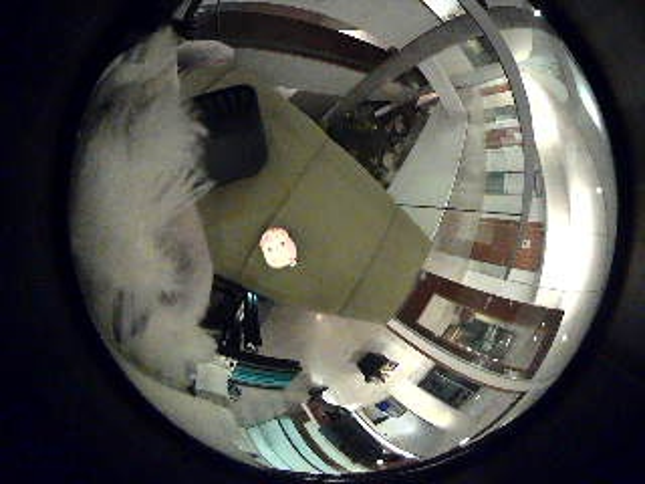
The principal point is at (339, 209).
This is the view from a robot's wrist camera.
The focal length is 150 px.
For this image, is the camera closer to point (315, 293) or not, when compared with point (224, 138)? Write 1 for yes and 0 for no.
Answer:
0
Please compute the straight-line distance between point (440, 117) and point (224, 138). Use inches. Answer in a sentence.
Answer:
Point (224, 138) lies at a distance from point (440, 117) of about 232.3 in.
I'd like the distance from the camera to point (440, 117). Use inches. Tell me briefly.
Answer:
The z-distance from the camera to point (440, 117) is 159.5 in.
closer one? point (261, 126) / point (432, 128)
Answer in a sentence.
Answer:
Between point (432, 128) and point (261, 126), the nearer to the camera turns out to be point (261, 126).
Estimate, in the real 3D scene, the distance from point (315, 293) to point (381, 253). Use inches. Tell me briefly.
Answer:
Between point (315, 293) and point (381, 253), the distance is 16.9 in.
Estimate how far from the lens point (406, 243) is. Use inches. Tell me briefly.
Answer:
Along the camera's viewing axis, point (406, 243) is 37.5 in out.
